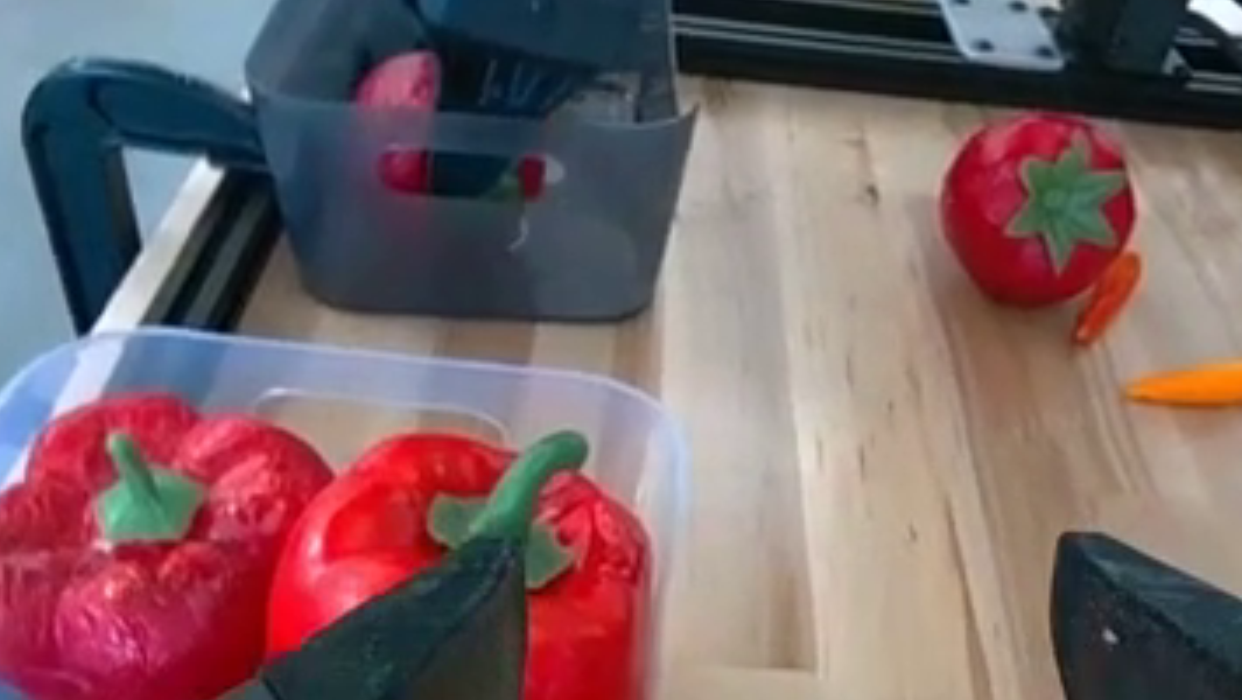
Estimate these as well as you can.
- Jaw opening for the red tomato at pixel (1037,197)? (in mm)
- I'd say 66 mm.
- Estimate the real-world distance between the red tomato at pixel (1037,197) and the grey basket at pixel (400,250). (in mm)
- Close to 214 mm.
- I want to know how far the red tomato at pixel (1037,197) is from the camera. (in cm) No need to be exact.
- Maybe 39 cm.
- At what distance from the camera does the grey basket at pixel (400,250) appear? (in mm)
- The grey basket at pixel (400,250) sits about 361 mm away.
